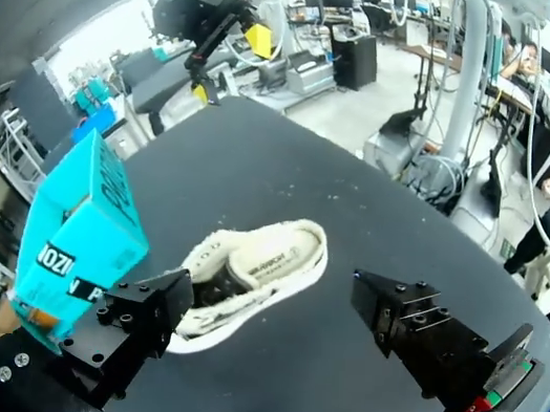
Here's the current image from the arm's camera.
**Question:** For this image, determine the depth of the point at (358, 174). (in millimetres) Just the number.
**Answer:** 361

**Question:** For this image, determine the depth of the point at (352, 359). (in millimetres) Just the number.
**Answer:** 203

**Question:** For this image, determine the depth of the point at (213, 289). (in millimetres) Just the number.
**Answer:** 217

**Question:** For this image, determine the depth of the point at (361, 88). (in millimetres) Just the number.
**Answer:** 1939

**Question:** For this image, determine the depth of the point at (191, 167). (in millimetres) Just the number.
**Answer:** 468

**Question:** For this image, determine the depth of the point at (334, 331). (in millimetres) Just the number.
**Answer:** 229

